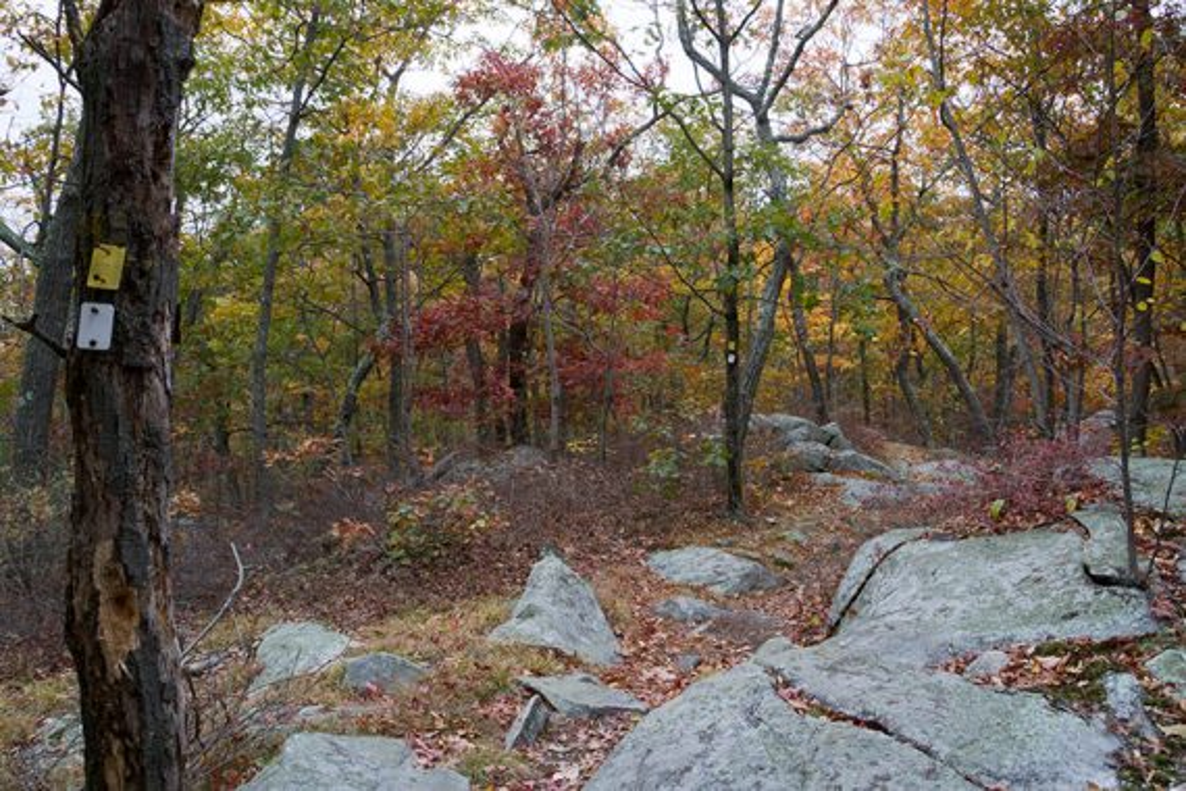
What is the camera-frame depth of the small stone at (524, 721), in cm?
476.2
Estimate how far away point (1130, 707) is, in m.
3.713
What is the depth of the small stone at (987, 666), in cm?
436.3
